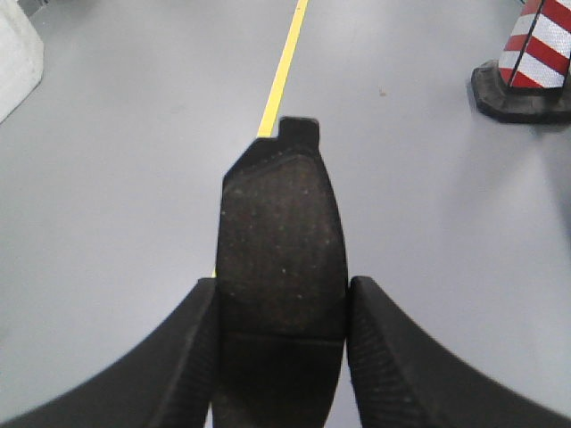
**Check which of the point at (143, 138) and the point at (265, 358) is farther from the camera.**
the point at (143, 138)

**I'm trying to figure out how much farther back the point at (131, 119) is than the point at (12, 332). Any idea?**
0.68 m

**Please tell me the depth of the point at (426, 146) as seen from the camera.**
1.56 m

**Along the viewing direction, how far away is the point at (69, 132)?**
1.70 m

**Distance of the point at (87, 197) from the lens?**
1.54 m

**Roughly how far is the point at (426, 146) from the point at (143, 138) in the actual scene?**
1.04 m

